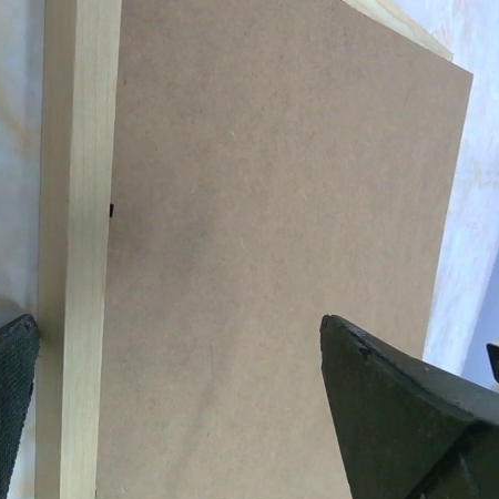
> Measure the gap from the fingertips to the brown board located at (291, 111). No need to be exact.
0.13 m
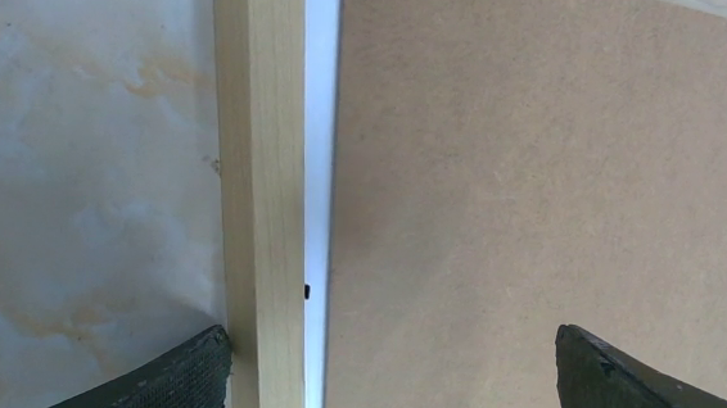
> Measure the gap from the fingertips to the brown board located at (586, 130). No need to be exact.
0.12 m
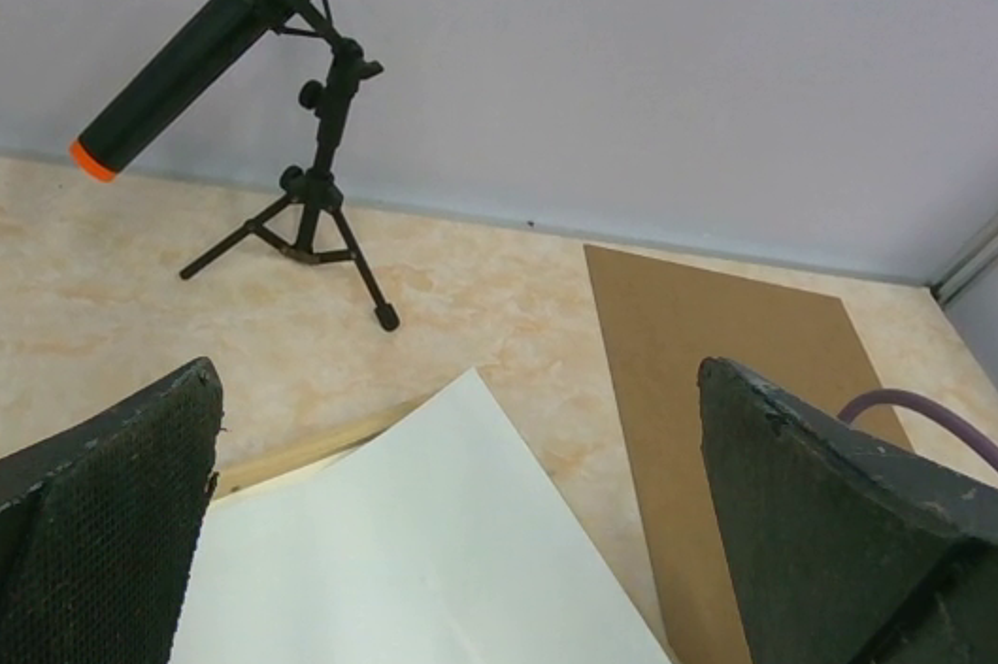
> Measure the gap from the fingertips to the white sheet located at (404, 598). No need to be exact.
0.40 m
